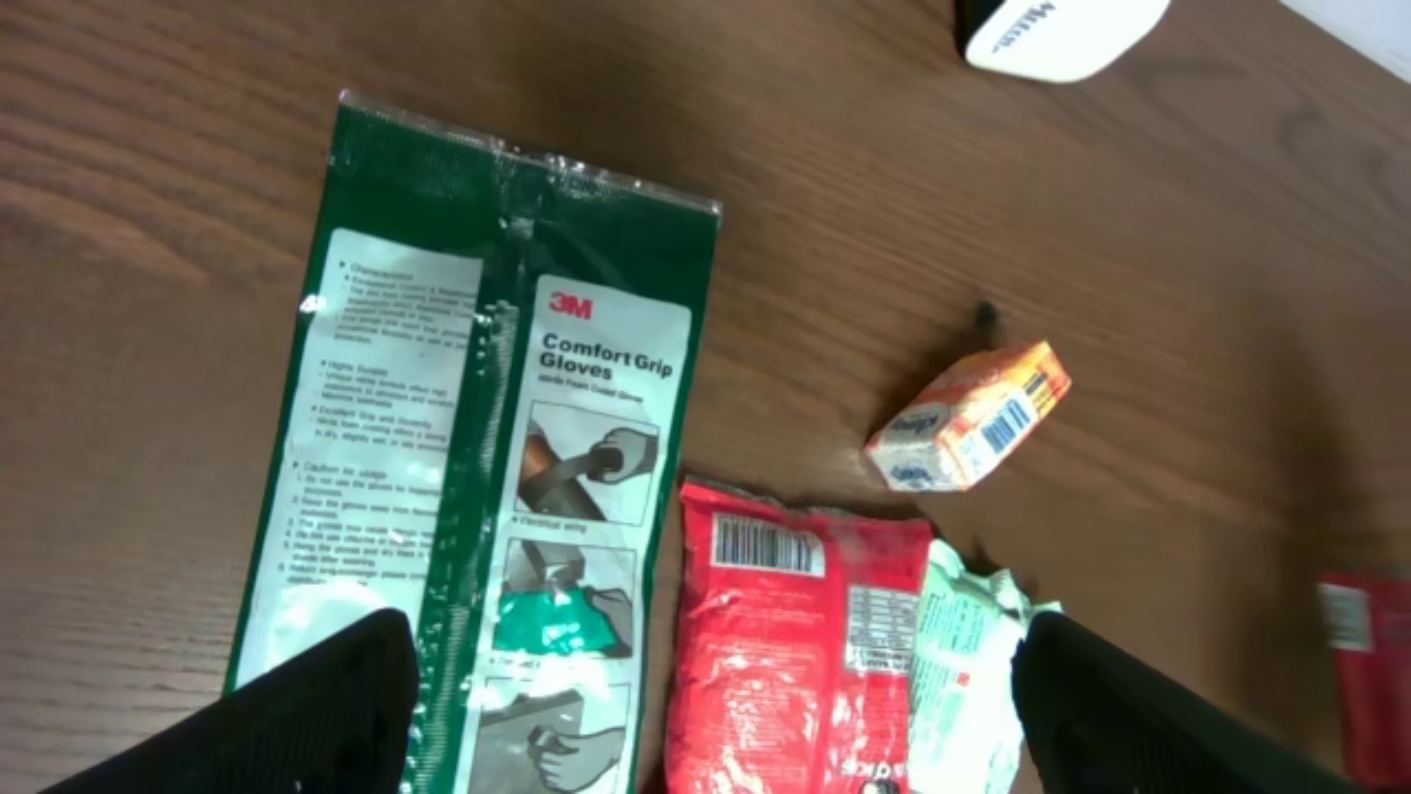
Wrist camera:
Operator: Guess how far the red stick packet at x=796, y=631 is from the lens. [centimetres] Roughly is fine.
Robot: 26cm.
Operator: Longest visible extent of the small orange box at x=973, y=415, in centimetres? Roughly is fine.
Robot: 9cm.
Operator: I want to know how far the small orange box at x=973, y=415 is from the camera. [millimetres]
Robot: 277mm.
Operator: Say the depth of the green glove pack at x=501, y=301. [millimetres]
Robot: 254mm.
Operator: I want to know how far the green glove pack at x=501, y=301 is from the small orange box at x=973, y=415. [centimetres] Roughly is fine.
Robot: 18cm.
